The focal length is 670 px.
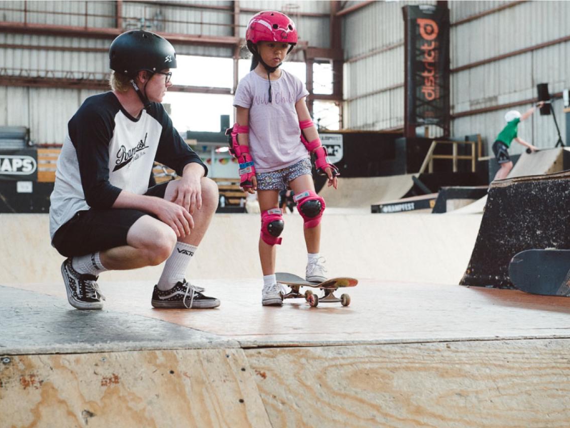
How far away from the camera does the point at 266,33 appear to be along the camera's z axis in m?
3.13

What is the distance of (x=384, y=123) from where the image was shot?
24.8 meters

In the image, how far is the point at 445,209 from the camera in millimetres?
12138

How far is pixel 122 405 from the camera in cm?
156

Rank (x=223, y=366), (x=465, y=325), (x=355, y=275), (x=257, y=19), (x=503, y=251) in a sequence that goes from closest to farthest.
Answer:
(x=223, y=366) < (x=465, y=325) < (x=257, y=19) < (x=503, y=251) < (x=355, y=275)

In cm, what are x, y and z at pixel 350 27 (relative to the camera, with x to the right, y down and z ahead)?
(265, -752, 2691)

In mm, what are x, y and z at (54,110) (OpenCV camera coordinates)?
(-8384, -3744, 24258)

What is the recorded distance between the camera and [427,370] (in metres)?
1.79

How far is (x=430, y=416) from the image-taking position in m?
1.77

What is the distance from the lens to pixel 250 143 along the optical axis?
334 cm

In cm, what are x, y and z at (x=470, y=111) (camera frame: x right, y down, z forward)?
(592, -325, 2121)

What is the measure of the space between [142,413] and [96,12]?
84.2 ft

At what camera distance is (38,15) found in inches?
968

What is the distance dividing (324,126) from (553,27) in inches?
358

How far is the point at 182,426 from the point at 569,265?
7.82ft

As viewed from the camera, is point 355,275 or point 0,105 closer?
point 355,275

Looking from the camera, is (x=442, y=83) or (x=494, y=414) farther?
(x=442, y=83)

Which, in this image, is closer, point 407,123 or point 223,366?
point 223,366

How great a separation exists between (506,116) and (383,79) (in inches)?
506

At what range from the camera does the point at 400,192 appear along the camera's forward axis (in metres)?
19.1

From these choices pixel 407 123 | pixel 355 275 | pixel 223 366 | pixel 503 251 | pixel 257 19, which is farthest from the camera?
pixel 407 123

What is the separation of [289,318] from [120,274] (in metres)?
3.32

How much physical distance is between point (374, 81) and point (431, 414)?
24.5 m
